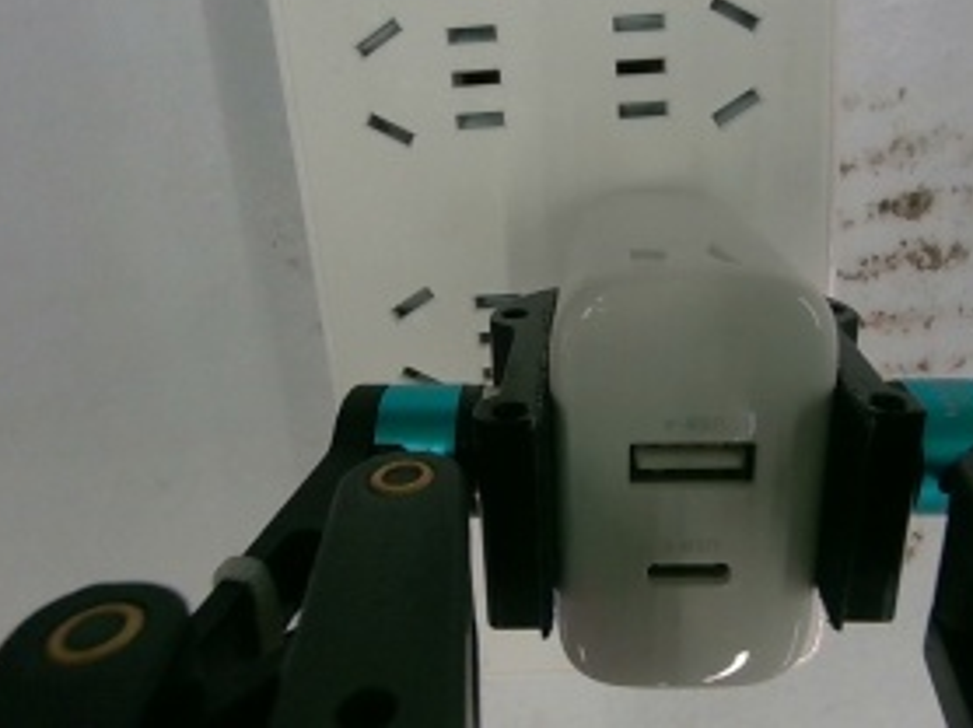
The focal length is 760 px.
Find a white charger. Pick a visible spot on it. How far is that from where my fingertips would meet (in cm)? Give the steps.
Where the fingertips would meet: pixel (646, 365), depth ≈ 11.2 cm
White charger: pixel (694, 330), depth ≈ 7.9 cm
Forward = object depth − fingertip depth = 7.9 − 11.2 = -3.3 cm
Right of the fingertips ≈ 0.2 cm
Down from the fingertips ≈ -0.6 cm
Straight-line distance = √(forward² + right² + down²) = √((-3.3)² + 0.2² + (-0.6)²) = 3.4 cm
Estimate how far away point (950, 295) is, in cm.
15.2
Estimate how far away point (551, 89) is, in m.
0.117
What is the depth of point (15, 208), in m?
0.155
